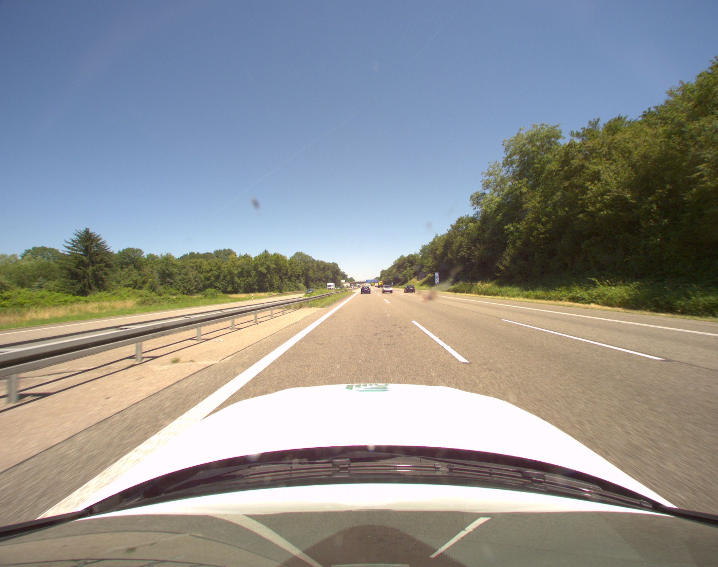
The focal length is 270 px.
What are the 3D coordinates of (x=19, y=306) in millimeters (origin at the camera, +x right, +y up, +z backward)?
(-48290, -3404, -37660)

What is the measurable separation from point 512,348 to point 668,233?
17614 mm

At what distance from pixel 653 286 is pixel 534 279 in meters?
13.0

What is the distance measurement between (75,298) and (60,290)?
13093 millimetres

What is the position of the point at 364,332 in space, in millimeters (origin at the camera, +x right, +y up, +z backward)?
(2, -1624, -8772)

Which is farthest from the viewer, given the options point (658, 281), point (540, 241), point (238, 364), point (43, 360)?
point (540, 241)

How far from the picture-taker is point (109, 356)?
20.6 feet

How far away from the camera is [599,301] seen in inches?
670

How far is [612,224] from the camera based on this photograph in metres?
20.0

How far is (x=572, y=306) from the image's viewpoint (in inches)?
646

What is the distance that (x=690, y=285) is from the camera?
13878mm

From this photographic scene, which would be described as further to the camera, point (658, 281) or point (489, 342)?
point (658, 281)

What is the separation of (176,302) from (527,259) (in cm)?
5486

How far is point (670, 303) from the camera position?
13.3 meters

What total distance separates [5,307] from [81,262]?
899 inches

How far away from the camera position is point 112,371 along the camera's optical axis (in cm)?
507

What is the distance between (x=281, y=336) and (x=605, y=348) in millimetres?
8263

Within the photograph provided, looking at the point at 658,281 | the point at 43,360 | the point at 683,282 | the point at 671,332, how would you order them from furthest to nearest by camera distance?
the point at 658,281, the point at 683,282, the point at 671,332, the point at 43,360

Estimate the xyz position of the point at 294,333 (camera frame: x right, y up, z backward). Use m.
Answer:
(-2.28, -1.66, -8.81)

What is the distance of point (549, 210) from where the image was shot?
28.1 meters

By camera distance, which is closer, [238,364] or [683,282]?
[238,364]

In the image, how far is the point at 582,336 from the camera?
7318mm

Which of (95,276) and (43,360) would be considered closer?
(43,360)
